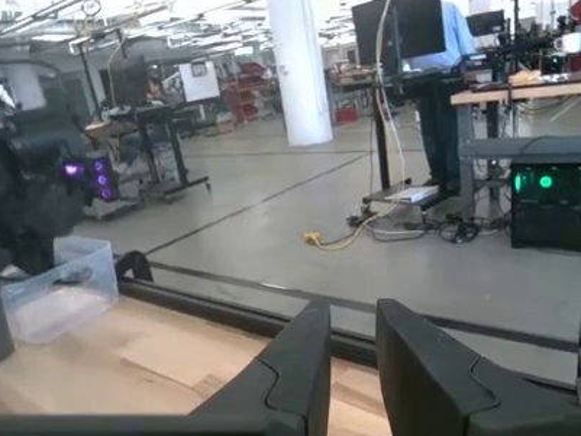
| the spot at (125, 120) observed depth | 421.3cm |
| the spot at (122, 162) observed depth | 437.0cm |
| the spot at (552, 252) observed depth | 246.3cm |
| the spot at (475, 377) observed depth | 6.6cm |
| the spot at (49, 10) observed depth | 462.4cm |
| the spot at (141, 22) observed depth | 483.7cm |
